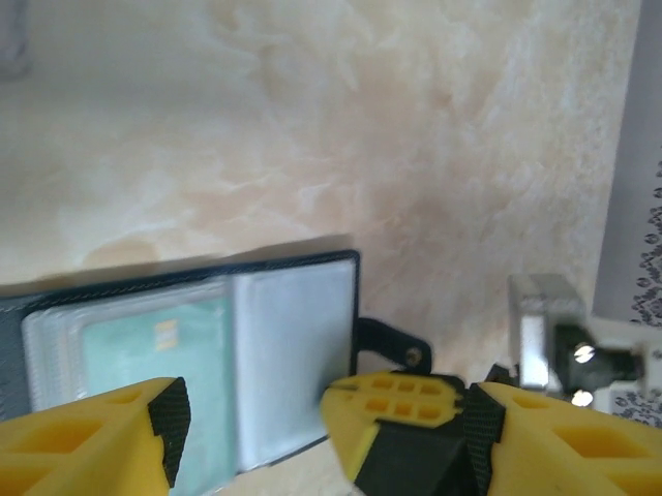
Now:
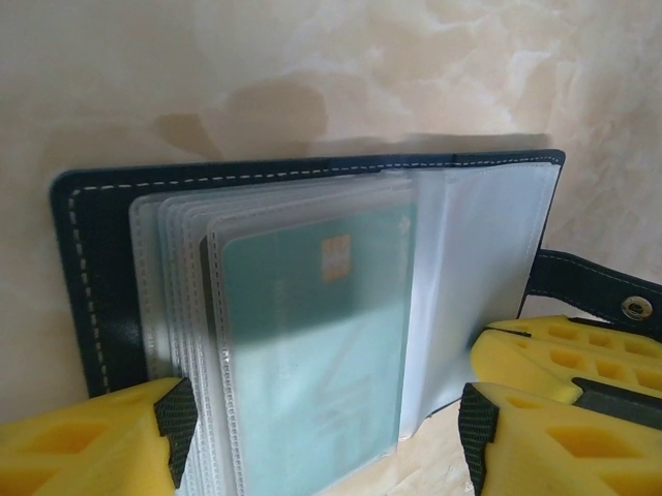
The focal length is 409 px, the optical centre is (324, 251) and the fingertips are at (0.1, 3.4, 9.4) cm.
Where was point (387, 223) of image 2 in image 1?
[205, 311]
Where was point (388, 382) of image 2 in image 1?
[217, 424]
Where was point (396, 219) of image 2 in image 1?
[212, 309]
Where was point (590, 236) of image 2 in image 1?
[406, 293]
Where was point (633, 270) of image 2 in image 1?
[458, 311]
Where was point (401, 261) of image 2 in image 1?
[219, 336]
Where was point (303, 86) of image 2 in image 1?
[138, 240]
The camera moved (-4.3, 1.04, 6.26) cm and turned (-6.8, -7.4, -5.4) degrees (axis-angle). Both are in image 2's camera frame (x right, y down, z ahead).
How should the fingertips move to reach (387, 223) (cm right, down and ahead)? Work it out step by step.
Same point in image 1: (205, 311)
Lens distortion: small
Without the rotation = (205, 311) rotated by (6.8, 7.4, 5.4) degrees = (259, 252)
Disparity in x = 259 - 387 = -128 px
Pixels from centre = 259 - 324 = -65 px
Depth = (focal length * move right - pixels from centre * move ahead) / disparity = (409 * (-4.3) - (-65) * 6.26) / (-128) = (-1758.7 - (-406.9)) / (-128) = -1351.8 / (-128) = 10.6 cm
Right of the camera = (x - centre x) * depth / focal length = (387 - 324) * 10.6 / 409 = 1.6 cm
Down from the camera = (y - centre y) * depth / focal length = (223 - 251) * 10.6 / 409 = -0.7 cm
From the fingertips = (right, down, depth) - fingertips = (1.6, -0.7, 10.6) - (0.1, 3.4, 9.4) = (1.5, -4.1, 1.2) cm
Between the fingers? no
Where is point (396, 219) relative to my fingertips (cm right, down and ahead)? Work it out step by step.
Same point in image 1: (212, 309)
Lens distortion: small
Without the rotation = (212, 309) rotated by (6.8, 7.4, 5.4) degrees = (265, 251)
Disparity in x = 265 - 396 = -131 px
Pixels from centre = 265 - 324 = -59 px
Depth = (focal length * move right - pixels from centre * move ahead) / disparity = (409 * (-4.3) - (-59) * 6.26) / (-131) = (-1758.7 - (-369.34)) / (-131) = -1389.36 / (-131) = 10.6 cm
Right of the camera = (x - centre x) * depth / focal length = (396 - 324) * 10.6 / 409 = 1.9 cm
Down from the camera = (y - centre y) * depth / focal length = (219 - 251) * 10.6 / 409 = -0.8 cm
From the fingertips = (right, down, depth) - fingertips = (1.9, -0.8, 10.6) - (0.1, 3.4, 9.4) = (1.8, -4.2, 1.2) cm
Between the fingers? no
